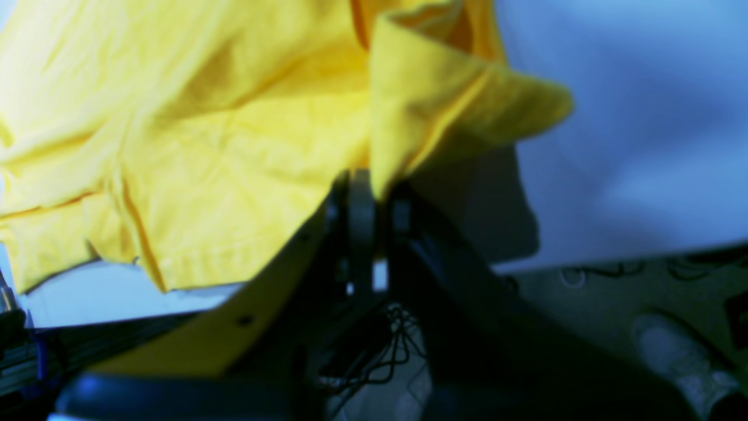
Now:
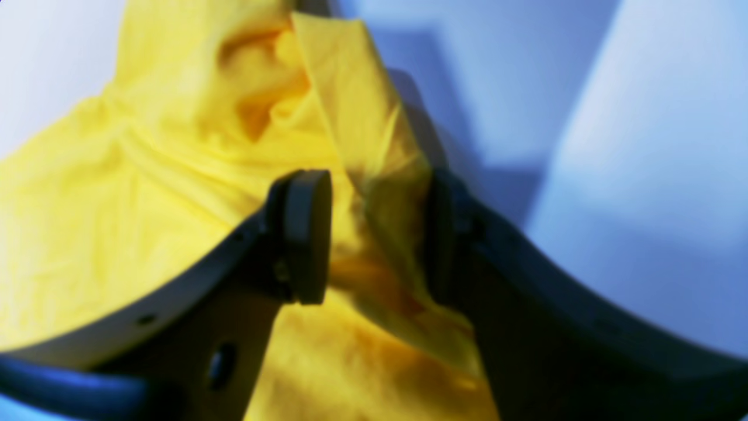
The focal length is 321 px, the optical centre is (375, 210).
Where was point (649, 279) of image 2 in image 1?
out of view
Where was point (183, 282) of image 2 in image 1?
on the gripper
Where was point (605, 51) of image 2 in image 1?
out of view
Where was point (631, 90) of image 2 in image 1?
out of view
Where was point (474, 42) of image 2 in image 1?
out of view
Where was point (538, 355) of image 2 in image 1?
on the gripper
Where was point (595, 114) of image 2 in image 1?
out of view
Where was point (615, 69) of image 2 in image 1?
out of view
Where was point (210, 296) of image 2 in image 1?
on the gripper
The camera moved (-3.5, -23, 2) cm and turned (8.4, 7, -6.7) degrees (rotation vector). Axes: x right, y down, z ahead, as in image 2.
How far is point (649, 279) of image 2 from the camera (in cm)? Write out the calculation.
In image 1: out of view, so can't triangulate
Estimated depth ≈ 8.4 cm
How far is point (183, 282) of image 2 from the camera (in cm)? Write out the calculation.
In image 1: it moves with the camera, so can't triangulate
Estimated depth ≈ 6.6 cm
